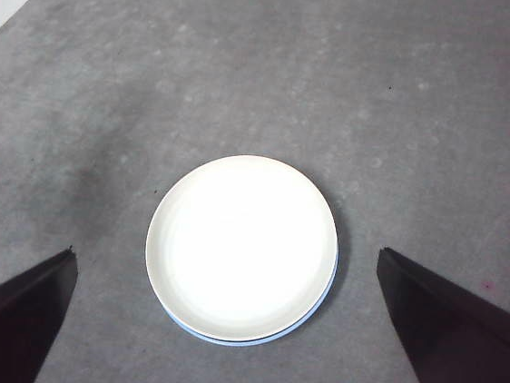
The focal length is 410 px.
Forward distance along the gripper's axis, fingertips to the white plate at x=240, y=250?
28.2 centimeters

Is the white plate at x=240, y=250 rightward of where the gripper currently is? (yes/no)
Yes

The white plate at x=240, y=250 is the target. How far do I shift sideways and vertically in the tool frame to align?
Right 1.5 centimeters and down 18.1 centimeters

